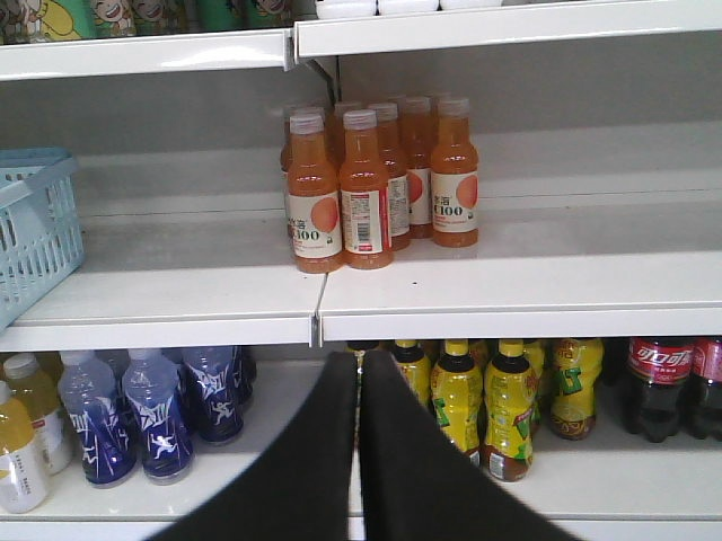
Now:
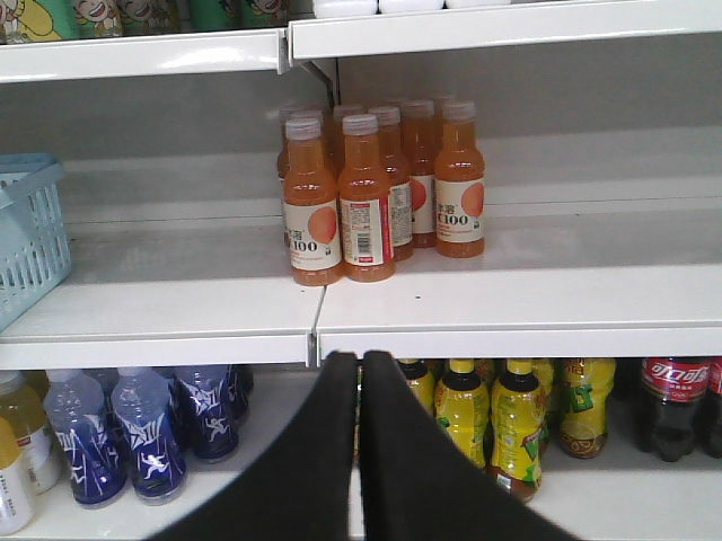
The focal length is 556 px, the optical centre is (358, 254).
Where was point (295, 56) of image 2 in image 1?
[300, 55]
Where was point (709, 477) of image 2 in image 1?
[693, 457]
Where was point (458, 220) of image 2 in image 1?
[453, 211]
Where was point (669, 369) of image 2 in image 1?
[654, 352]
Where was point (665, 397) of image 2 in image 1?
[650, 380]
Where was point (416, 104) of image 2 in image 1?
[413, 100]
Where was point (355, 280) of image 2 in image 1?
[355, 267]
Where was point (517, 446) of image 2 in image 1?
[509, 426]
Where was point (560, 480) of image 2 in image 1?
[550, 460]
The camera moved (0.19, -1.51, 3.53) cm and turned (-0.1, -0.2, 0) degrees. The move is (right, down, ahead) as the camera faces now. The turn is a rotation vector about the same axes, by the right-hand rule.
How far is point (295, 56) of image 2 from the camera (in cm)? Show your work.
In image 1: (300, 55)
Lens distortion: small
Corrected for the turn = (300, 55) rotated by (0.1, 0.2, 0) degrees = (302, 54)
Parallax in x = 302 - 295 = 7 px, too small to triangulate
Estimated depth: about 46.5 cm
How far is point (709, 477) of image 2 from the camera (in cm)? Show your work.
In image 1: (693, 457)
Lens distortion: small
Corrected for the turn = (693, 457) rotated by (0.1, 0.2, 0) degrees = (695, 456)
Parallax in y = 456 - 477 = -21 px
Pixels from centre = 456 - 254 = 202 px
Depth = (focal length * move down - pixels from centre * move ahead) / parallax = (556 * (-1.51) - 202 * 3.53) / (-21) = (-839.56 - 713.06) / (-21) = -1552.62 / (-21) = 73.9 cm
